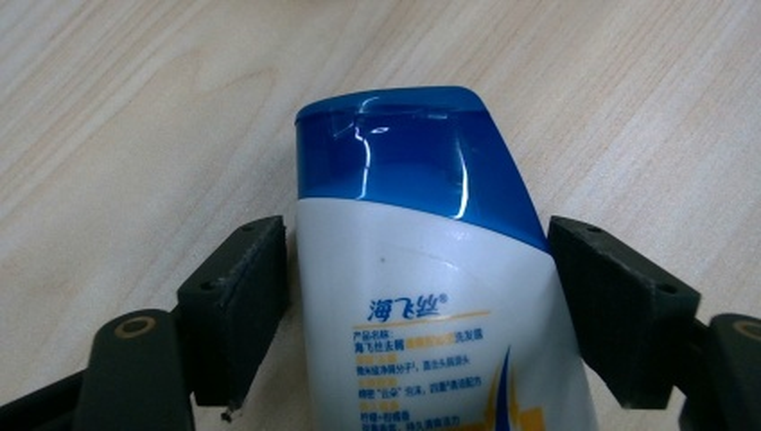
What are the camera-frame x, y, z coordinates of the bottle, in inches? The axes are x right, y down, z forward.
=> (0.4, 1.0, 2.8)
